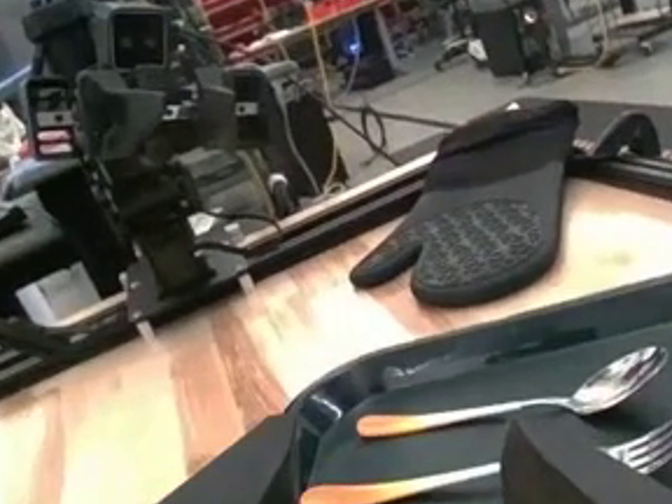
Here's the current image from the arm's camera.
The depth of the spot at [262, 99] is 24.3 in.
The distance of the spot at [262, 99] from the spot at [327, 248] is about 8.0 in.
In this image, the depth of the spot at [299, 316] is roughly 25.4 in.
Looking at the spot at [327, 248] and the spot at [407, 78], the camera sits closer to the spot at [327, 248].
